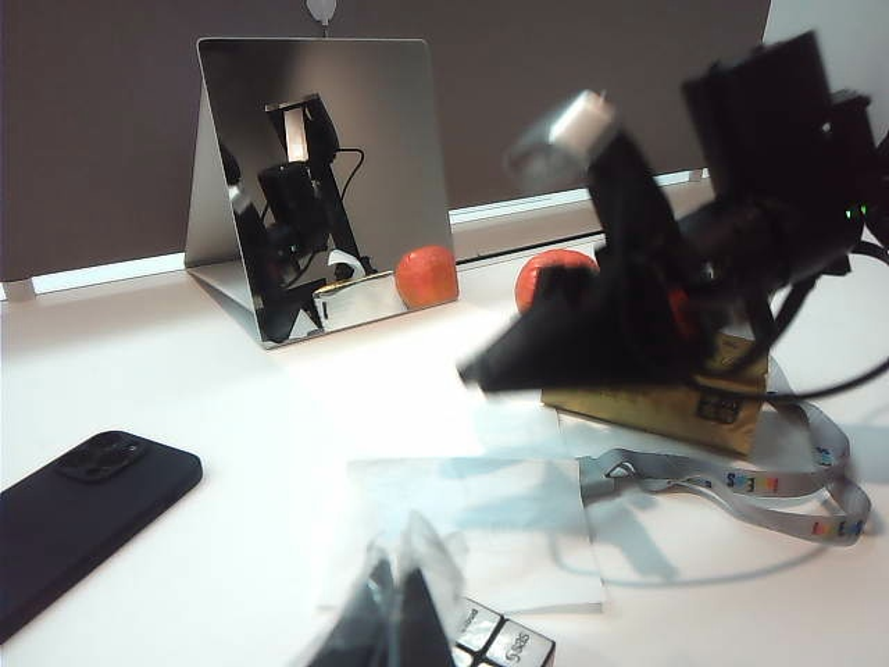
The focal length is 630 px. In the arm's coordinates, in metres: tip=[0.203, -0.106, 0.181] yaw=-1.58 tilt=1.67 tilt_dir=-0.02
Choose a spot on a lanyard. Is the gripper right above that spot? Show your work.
Lanyard: at (750, 484)
Spot straight below the gripper: below the picture
Offset right in the picture ~ 0.168 m
Offset up in the picture ~ 0.221 m
Picture right, in the arm's axes = (cos(yaw), sin(yaw)) = (cos(-1.58), sin(-1.58)) = (-0.009, -1.000)
Picture up, in the arm's axes = (-sin(yaw), cos(yaw)) = (1.000, -0.009)
Move = offset right * picture right + offset up * picture up = 0.168 * (-0.009, -1.000) + 0.221 * (1.000, -0.009) = (0.219, -0.170) m
New position = tip + move = (0.203, -0.106) + (0.219, -0.170) = (0.422, -0.276) m
Distance to move = sqrt(0.219**2 + (-0.170)**2) = 0.277 m
Lined up (within 0.02 m)? 0.277 >= 0.02, so no
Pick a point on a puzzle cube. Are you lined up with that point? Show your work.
Puzzle cube: at (493, 644)
Spot straight below the gripper: below the picture
Offset right in the picture ~ 0.018 m
Offset up in the picture ~ 0.079 m
Picture right, in the arm's axes = (cos(yaw), sin(yaw)) = (cos(-1.58), sin(-1.58)) = (-0.009, -1.000)
Picture up, in the arm's axes = (-sin(yaw), cos(yaw)) = (1.000, -0.009)
Move = offset right * picture right + offset up * picture up = 0.018 * (-0.009, -1.000) + 0.079 * (1.000, -0.009) = (0.079, -0.019) m
New position = tip + move = (0.203, -0.106) + (0.079, -0.019) = (0.282, -0.125) m
Distance to move = sqrt(0.079**2 + (-0.019)**2) = 0.081 m
Lined up (within 0.02 m)? 0.081 >= 0.02, so no
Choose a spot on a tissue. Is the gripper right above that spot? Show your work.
Tissue: at (472, 528)
Spot straight below the gripper: below the picture
Offset right in the picture ~ 0.012 m
Offset up in the picture ~ 0.189 m
Picture right, in the arm's axes = (cos(yaw), sin(yaw)) = (cos(-1.58), sin(-1.58)) = (-0.009, -1.000)
Picture up, in the arm's axes = (-sin(yaw), cos(yaw)) = (1.000, -0.009)
Move = offset right * picture right + offset up * picture up = 0.012 * (-0.009, -1.000) + 0.189 * (1.000, -0.009) = (0.189, -0.014) m
New position = tip + move = (0.203, -0.106) + (0.189, -0.014) = (0.392, -0.120) m
Distance to move = sqrt(0.189**2 + (-0.014)**2) = 0.190 m
Lined up (within 0.02 m)? 0.190 >= 0.02, so no
